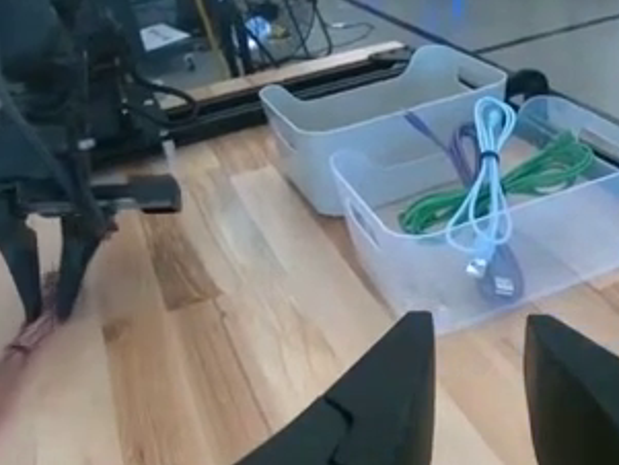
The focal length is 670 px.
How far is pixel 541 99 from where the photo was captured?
0.509 metres

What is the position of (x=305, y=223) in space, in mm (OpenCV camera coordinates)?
(-1, -8, 563)

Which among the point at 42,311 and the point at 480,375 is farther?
the point at 42,311

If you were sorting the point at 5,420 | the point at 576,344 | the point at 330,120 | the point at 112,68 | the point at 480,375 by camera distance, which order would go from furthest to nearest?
the point at 112,68 > the point at 330,120 > the point at 5,420 > the point at 480,375 > the point at 576,344

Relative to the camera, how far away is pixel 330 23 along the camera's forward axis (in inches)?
166.51

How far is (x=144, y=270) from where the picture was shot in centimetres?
54.4

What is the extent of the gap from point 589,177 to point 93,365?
36.5cm

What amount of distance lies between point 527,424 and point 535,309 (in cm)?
9.4

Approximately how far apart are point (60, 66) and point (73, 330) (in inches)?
7.11

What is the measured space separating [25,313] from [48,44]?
18.7cm

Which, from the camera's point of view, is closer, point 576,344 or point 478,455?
point 576,344

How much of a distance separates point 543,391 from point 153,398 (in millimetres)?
362

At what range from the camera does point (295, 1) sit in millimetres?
3682

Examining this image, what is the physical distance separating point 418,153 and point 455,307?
0.165 m

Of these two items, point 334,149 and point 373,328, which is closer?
point 373,328

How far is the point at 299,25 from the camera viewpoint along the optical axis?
363.1 cm

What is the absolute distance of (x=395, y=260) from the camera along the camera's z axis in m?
0.397

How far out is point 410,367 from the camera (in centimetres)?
8.3

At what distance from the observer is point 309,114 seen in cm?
63.7

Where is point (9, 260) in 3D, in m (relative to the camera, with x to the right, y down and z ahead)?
(-0.202, 0.019, 0.495)

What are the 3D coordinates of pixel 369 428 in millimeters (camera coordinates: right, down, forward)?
(6, 20, 67)

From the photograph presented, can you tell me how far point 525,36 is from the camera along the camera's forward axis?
3.558 meters

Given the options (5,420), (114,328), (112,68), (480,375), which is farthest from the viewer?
(112,68)
